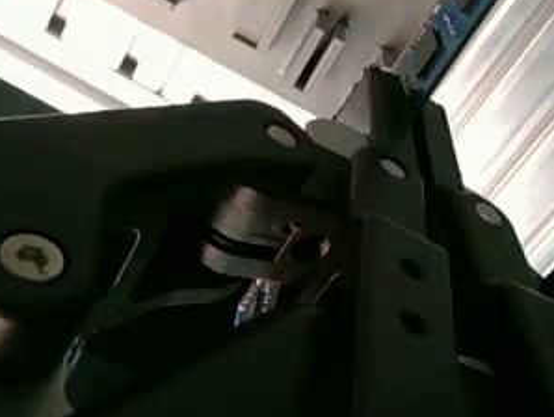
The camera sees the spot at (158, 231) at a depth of 4.1 inches.
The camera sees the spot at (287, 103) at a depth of 14.8 inches.
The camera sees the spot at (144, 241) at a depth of 4.1 inches.
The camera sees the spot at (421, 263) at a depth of 3.8 inches.
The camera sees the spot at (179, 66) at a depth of 14.8 inches.
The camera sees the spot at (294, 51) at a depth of 14.0 inches.
